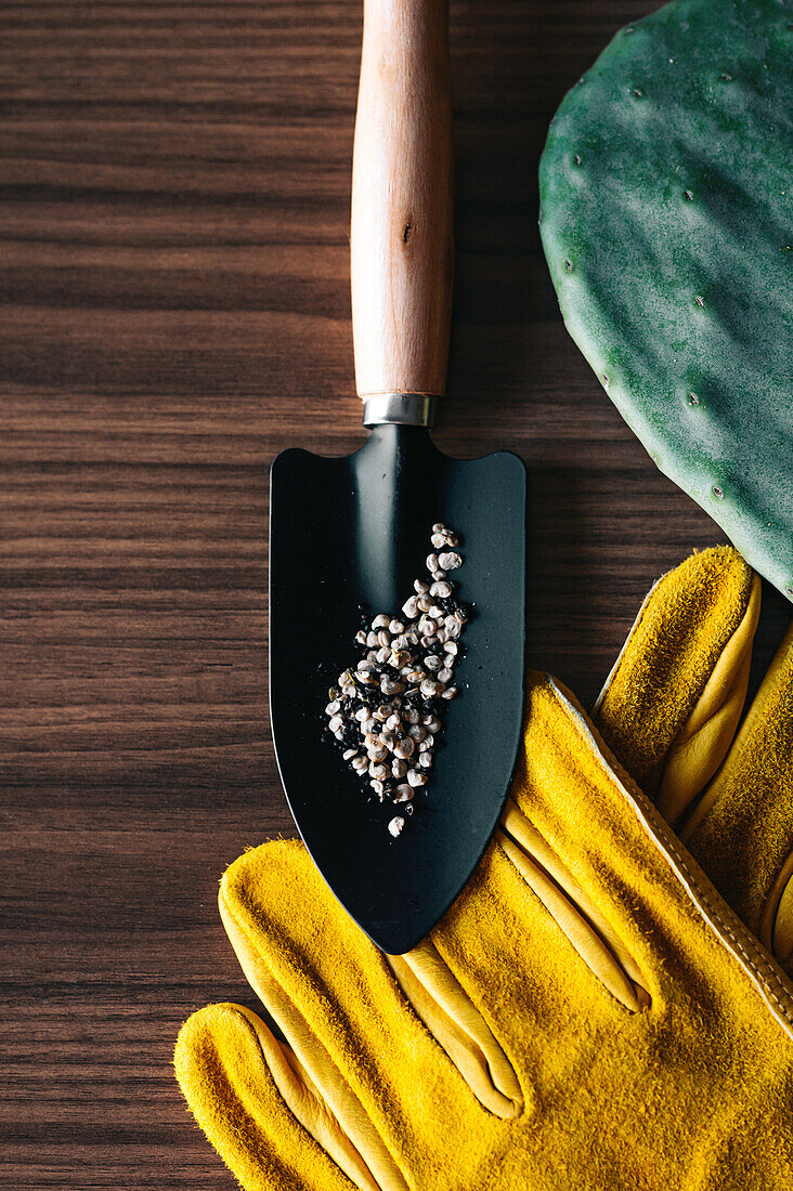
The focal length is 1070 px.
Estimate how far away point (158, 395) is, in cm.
31.8
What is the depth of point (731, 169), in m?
0.29
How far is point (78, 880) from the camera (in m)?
0.31
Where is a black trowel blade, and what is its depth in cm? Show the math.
Location: (316, 632)
Opposite edges: (391, 426), (394, 954)
Apparent span = √((394 − 391)² + (954 − 426)²) = 528 px
Physical span ≈ 14.8 cm
Distance from the camera = focal length × physical span / apparent span = 1070 × 14.8 / 528 = 30.0 cm
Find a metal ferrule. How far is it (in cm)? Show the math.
Location: (400, 409)
Opposite edges: (364, 409), (436, 408)
Apparent span = √((436 − 364)² + (409 − 408)²) = 72 px
Physical span ≈ 2.0 cm
Distance from the camera = focal length × physical span / apparent span = 1070 × 2.0 / 72 = 29.7 cm
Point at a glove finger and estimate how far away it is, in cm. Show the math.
Location: (607, 873)
Opposite edges: (529, 680), (714, 1002)
Apparent span = √((714 − 529)² + (1002 − 680)²) = 371 px
Physical span ≈ 9.9 cm
Distance from the camera = focal length × physical span / apparent span = 1070 × 9.9 / 371 = 28.6 cm
